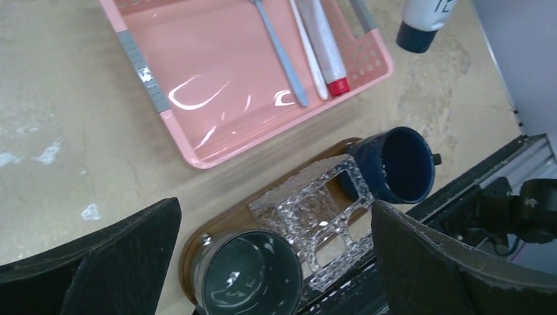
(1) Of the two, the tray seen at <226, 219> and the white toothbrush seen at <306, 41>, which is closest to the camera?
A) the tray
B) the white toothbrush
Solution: A)
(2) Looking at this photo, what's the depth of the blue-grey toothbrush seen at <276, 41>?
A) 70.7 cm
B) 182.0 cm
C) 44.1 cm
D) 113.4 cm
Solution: C)
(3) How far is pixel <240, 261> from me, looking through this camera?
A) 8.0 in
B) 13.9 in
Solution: B)
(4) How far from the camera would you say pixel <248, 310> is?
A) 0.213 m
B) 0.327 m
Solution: B)
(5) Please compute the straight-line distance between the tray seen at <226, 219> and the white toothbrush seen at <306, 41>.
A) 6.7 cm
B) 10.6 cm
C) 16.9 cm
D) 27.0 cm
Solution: D)
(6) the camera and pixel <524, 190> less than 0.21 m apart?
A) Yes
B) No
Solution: B)
